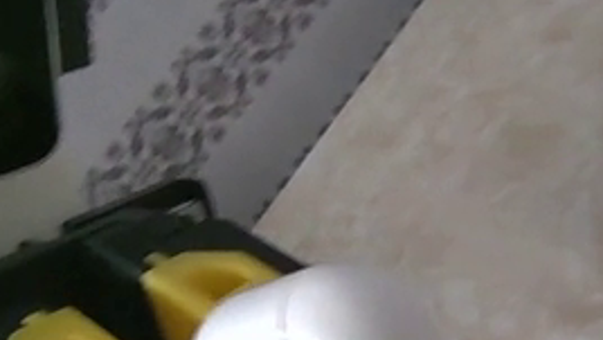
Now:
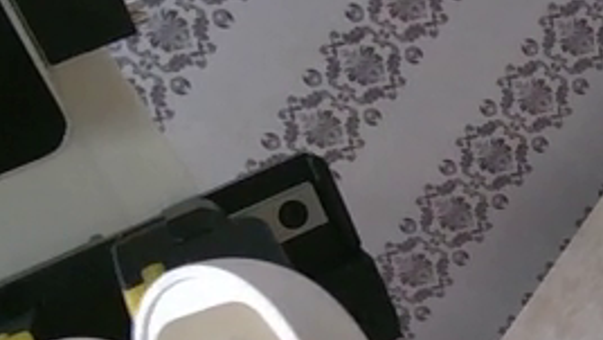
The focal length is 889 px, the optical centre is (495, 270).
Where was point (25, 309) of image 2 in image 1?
moved
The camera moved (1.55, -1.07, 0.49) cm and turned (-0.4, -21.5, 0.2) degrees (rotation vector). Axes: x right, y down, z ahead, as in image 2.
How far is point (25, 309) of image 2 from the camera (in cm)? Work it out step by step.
Same point in image 1: it moved, so can't triangulate
Depth by eye ~ 15.1 cm
